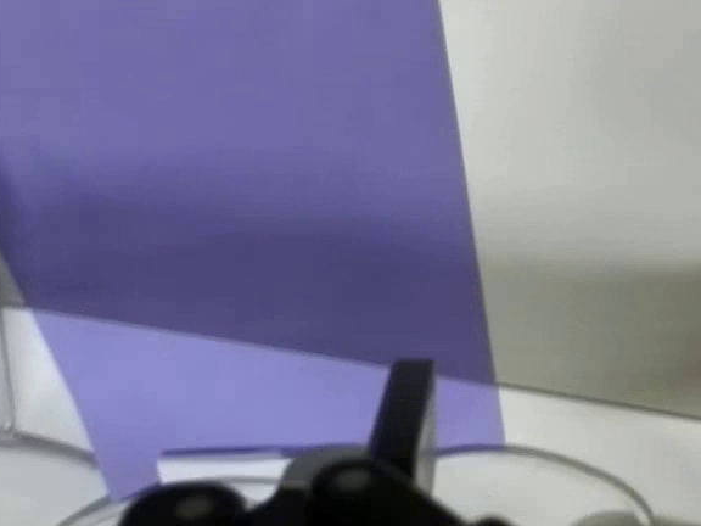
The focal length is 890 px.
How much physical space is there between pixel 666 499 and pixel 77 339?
0.388 meters

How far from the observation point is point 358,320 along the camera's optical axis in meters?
0.532

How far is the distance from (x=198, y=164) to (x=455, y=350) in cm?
17.9

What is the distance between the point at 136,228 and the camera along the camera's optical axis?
0.519 m

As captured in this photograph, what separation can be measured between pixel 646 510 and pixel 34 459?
1.322ft

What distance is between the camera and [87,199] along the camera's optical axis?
0.513 m

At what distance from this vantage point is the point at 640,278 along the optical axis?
495mm

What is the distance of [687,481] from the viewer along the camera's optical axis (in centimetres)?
56.6

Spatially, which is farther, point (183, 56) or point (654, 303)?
point (654, 303)

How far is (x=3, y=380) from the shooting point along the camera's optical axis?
58.0 cm

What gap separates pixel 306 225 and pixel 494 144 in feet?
0.375

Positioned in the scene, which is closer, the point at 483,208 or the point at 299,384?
the point at 483,208

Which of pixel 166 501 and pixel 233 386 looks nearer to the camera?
pixel 166 501

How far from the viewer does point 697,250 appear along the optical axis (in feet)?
1.580

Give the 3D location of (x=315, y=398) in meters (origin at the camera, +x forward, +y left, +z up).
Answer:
(0.564, 0.020, -0.084)

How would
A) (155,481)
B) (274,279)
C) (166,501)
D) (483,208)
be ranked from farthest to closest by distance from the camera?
(155,481) > (274,279) > (483,208) > (166,501)

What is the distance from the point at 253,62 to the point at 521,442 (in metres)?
0.284

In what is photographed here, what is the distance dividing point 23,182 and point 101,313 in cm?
8.6

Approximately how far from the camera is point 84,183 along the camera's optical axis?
0.509m

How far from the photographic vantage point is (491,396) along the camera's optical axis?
54.7 centimetres

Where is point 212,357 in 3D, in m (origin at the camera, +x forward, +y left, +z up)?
(0.557, 0.080, -0.057)

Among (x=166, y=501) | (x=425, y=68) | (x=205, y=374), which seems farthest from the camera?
(x=205, y=374)

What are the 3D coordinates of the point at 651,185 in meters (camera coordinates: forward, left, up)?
(0.466, -0.162, 0.042)
